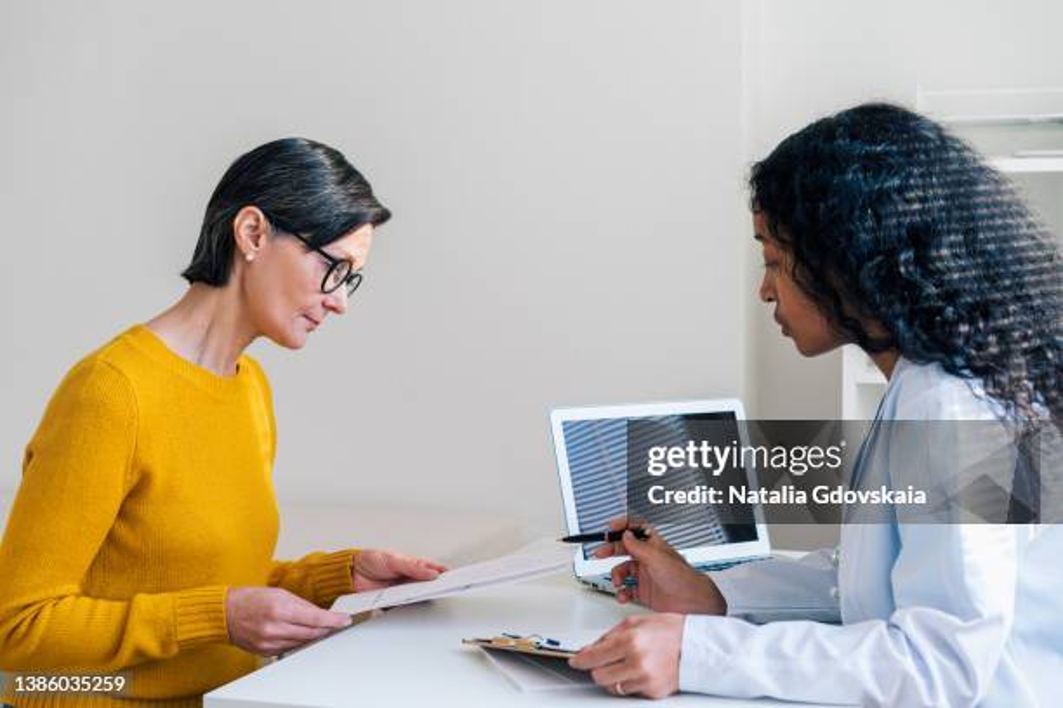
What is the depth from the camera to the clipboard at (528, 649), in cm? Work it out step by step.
Edge pixels: (462, 640), (575, 655)
Real size parallel to the image plane ≈ 11.9 cm
Size in pixels = √((575 − 462)² + (655 − 640)²) = 114 px
Focal length ≈ 1260 px
Distance = focal length × real size / size in pixels = 1260 × 11.9 / 114 = 131.5 cm
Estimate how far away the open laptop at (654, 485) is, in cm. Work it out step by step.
Edge pixels: (562, 505), (754, 472)
Real size parallel to the image plane ≈ 29.4 cm
Size in pixels = √((754 − 562)² + (505 − 472)²) = 195 px
Distance = focal length × real size / size in pixels = 1260 × 29.4 / 195 = 190.0 cm
